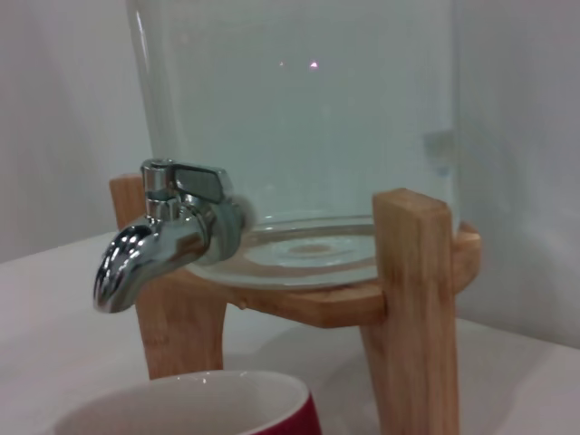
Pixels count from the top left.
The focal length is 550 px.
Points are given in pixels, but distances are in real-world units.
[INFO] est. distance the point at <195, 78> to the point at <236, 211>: 6.1 centimeters
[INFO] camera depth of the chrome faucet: 21.8 centimeters
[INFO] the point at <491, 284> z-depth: 40.8 centimeters
